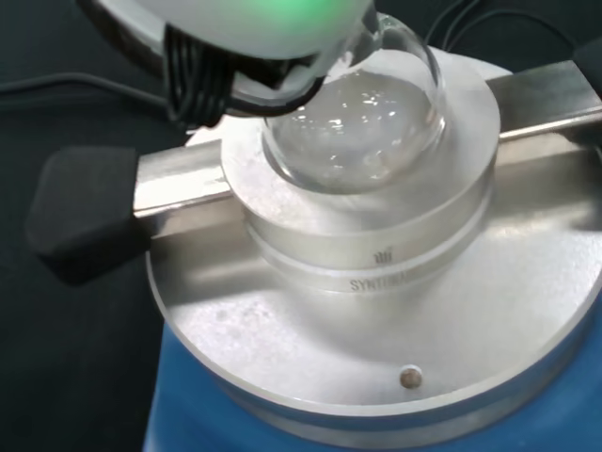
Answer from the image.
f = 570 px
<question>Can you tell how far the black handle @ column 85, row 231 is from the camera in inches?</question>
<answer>6.2</answer>
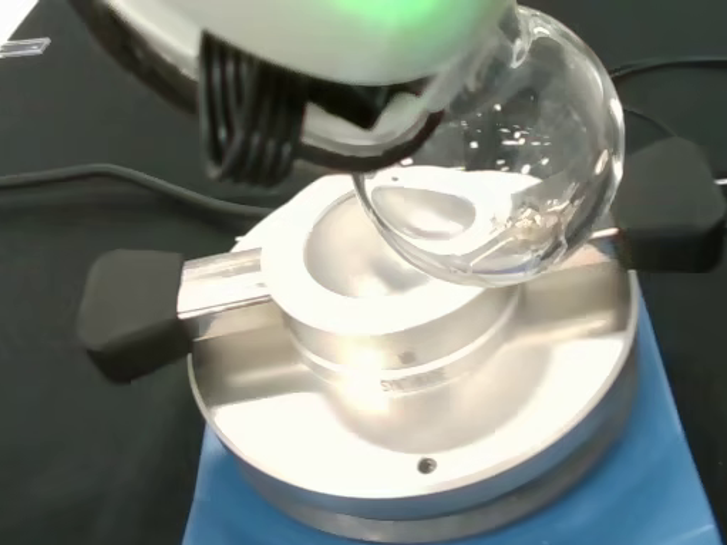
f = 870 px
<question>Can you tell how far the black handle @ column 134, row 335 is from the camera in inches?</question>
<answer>10.0</answer>
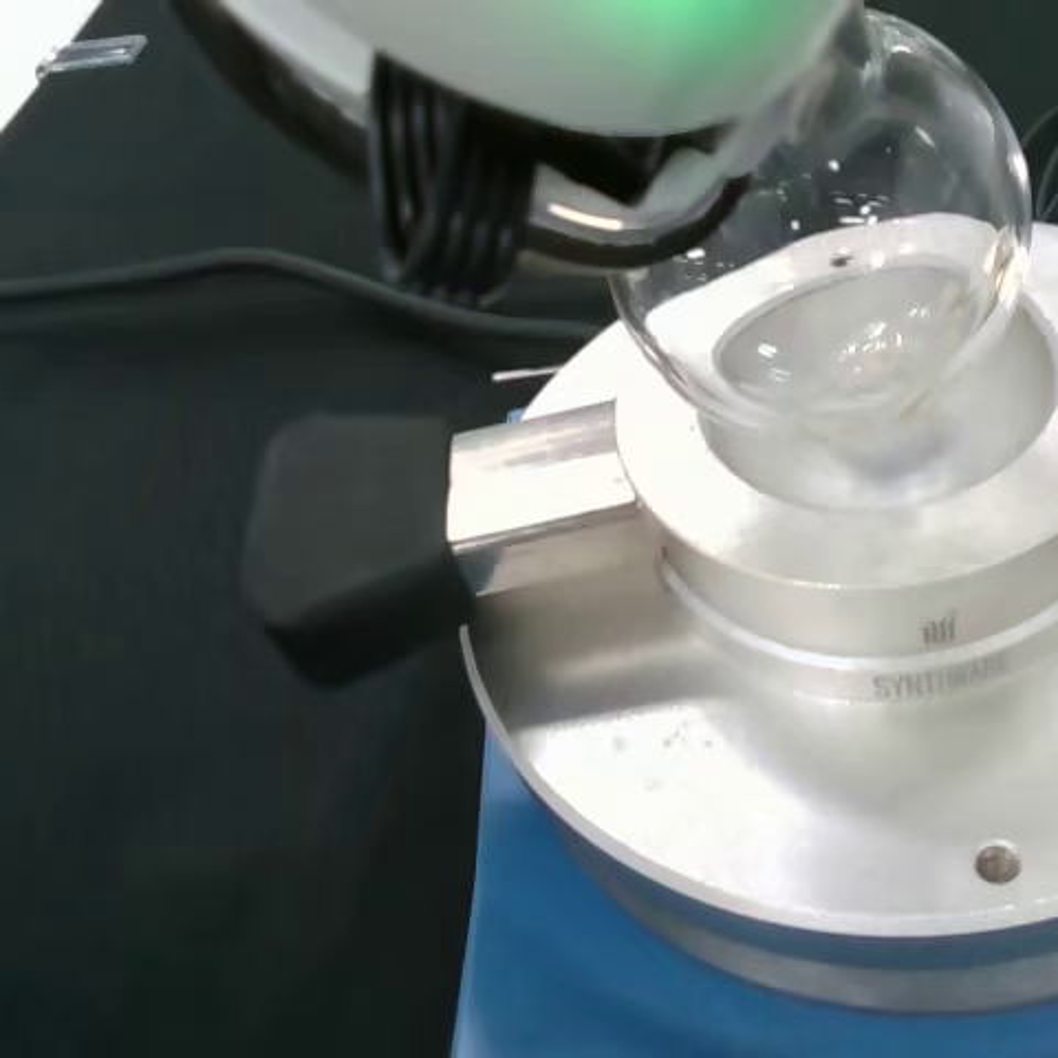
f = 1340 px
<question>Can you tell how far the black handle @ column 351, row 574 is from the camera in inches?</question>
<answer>7.5</answer>
